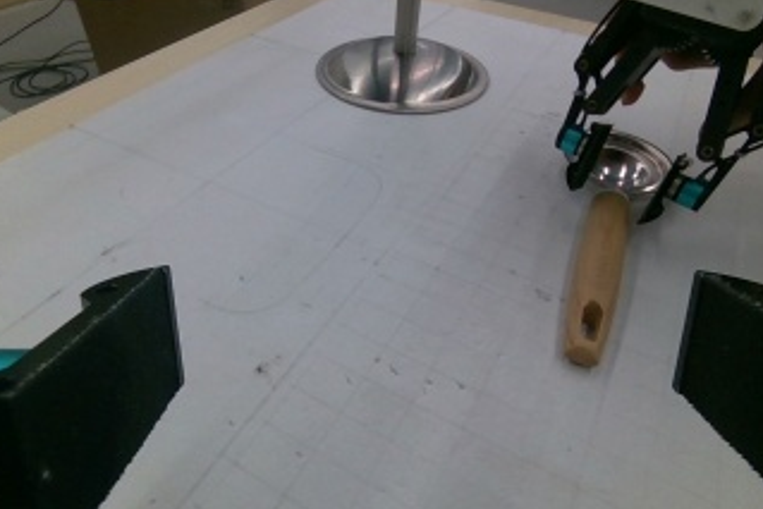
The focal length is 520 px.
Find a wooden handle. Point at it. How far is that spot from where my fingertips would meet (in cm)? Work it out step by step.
Where the fingertips would meet: at (420, 295), depth ≈ 11.4 cm
Wooden handle: at (596, 283), depth ≈ 25.5 cm
Ahead = object depth − fingertip depth = 25.5 − 11.4 = 14.1 cm
Right of the fingertips ≈ 9.9 cm
Down from the fingertips ≈ 0.4 cm
Total distance = √(ahead² + right² + down²) = √(14.1² + 9.9² + 0.4²) = 17.2 cm
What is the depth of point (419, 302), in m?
0.264
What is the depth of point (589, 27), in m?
0.570
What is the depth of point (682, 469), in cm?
20.6
